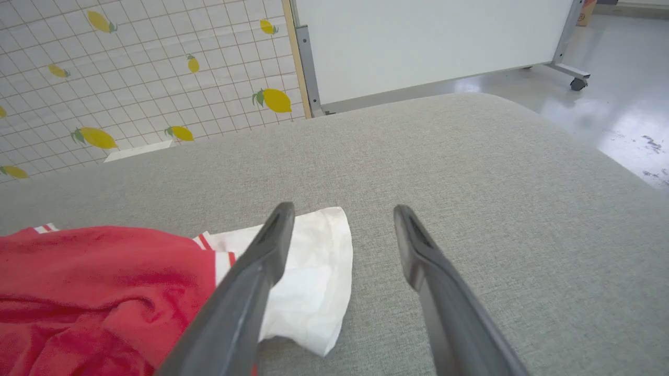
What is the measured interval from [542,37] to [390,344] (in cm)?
150.2

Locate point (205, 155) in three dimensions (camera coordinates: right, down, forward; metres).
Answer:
(-0.177, -0.044, 0.350)

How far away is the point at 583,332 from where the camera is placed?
0.524 feet

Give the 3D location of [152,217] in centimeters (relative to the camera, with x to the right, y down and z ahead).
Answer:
(-18.6, 3.1, 25.9)

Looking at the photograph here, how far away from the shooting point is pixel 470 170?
27.5 cm

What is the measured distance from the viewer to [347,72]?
1.042 m

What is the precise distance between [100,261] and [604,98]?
1.581m

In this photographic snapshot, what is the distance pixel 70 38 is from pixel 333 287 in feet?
3.153

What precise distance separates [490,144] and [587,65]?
155.8 centimetres

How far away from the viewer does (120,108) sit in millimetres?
782

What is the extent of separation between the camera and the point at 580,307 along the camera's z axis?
17.0 centimetres

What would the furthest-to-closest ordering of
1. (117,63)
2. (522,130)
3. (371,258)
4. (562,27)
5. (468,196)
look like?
(562,27), (117,63), (522,130), (468,196), (371,258)

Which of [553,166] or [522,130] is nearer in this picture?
[553,166]

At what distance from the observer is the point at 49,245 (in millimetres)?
198

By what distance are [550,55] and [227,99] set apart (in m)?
1.441

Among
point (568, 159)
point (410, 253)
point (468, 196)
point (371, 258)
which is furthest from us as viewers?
point (568, 159)

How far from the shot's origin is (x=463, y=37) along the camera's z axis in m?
1.035

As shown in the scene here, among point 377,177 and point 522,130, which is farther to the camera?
point 522,130

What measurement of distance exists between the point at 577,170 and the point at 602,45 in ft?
6.321

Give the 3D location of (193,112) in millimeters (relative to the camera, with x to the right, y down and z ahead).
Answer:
(-463, -248, 838)

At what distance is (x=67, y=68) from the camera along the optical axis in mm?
679

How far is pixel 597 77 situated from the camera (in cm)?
114.2
